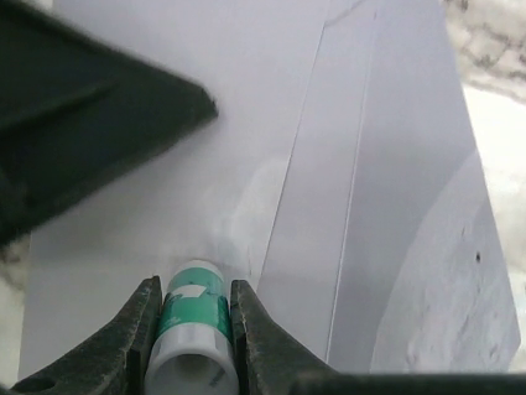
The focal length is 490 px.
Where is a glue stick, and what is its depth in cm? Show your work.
Pixel: (191, 389)
Endpoints: (152, 347), (230, 347)
Size in the image = 230 - 152 = 78 px
Physical size ≈ 1.7 cm
Depth = focal length · physical size / size in the image = 490 · 1.7 / 78 = 10.7 cm
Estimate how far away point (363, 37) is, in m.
0.17
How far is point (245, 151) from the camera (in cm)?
16.9
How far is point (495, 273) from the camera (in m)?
0.17
